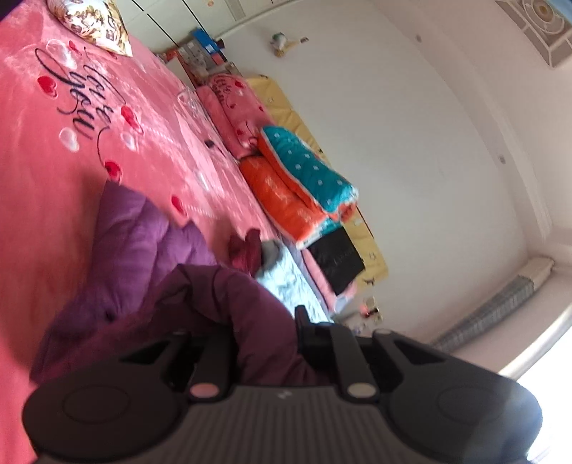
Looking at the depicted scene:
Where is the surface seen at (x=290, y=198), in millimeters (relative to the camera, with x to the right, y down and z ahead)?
(41, -286, 1414)

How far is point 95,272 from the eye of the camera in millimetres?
214

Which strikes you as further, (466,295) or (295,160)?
(466,295)

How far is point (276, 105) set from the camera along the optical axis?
6.131 ft

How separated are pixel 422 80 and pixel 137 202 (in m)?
2.45

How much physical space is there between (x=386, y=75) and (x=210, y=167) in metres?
1.86

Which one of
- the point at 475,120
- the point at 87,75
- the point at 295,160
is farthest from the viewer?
the point at 475,120

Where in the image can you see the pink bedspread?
(47, 150)

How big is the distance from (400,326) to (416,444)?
220.5 centimetres

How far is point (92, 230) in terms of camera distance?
271mm

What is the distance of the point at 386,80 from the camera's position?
1.79 metres

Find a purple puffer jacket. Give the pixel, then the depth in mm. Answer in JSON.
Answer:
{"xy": [136, 250], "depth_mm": 263}

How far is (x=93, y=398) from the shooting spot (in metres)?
0.05

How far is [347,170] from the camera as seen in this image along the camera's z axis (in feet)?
6.29

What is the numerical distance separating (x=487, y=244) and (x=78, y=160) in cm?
252.7

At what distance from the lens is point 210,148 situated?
109.1cm

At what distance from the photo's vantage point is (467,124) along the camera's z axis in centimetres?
170.7

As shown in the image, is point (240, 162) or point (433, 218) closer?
point (240, 162)

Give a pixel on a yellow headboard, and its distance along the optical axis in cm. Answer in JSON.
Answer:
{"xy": [286, 107], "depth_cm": 188.2}

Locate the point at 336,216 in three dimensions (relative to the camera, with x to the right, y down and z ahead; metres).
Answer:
(0.311, -0.209, 1.524)
